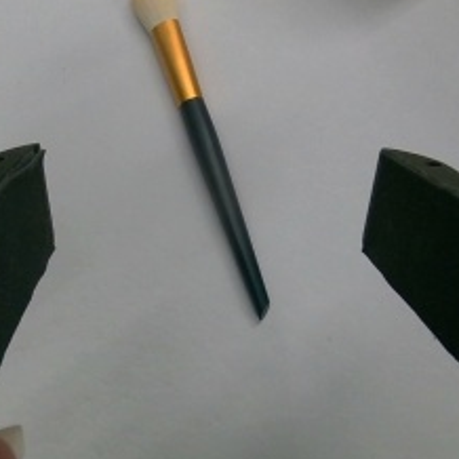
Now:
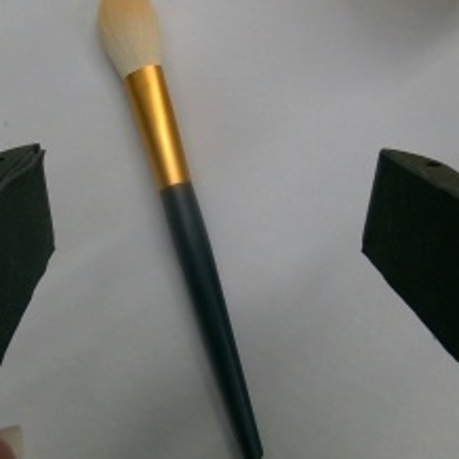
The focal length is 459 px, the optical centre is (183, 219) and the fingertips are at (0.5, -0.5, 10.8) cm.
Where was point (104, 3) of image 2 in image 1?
out of view
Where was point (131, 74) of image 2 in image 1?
[156, 27]
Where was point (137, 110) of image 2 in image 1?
[162, 52]
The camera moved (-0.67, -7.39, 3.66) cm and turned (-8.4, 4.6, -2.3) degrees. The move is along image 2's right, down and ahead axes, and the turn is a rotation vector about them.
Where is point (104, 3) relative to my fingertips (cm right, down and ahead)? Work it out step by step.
In image 1: out of view, so can't triangulate
Depth by eye ≈ 17.4 cm
Right of the camera = (x - centre x) · depth / focal length = (104 - 183) · 17.4 / 459 = -3.0 cm
Down from the camera = (y - centre y) · depth / focal length = (3 - 219) · 17.4 / 459 = -8.2 cm
From the fingertips = (right, down, depth) - fingertips = (-3.0, -8.2, 17.4) - (0.5, -0.5, 10.8) = (-3.5, -7.7, 6.6) cm
Between the fingers? no
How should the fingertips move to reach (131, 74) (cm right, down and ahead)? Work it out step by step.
In image 1: (156, 27)
Lens distortion: small
Without the rotation = (156, 27) rotated by (8.4, -4.6, 2.3) degrees = (125, -62)
Disparity in y = -62 - 74 = -136 px
Pixels from centre = -62 - 219 = -281 px
Depth = (focal length · move down - pixels from centre · move ahead) / disparity = (459 · (-7.39) - (-281) · 3.66) / (-136) = (-3392.01 - (-1028.46)) / (-136) = -2363.55 / (-136) = 17.4 cm
Right of the camera = (x - centre x) · depth / focal length = (131 - 183) · 17.4 / 459 = -2.0 cm
Down from the camera = (y - centre y) · depth / focal length = (74 - 219) · 17.4 / 459 = -5.5 cm
From the fingertips = (right, down, depth) - fingertips = (-2.0, -5.5, 17.4) - (0.5, -0.5, 10.8) = (-2.5, -5.0, 6.6) cm
Between the fingers? no
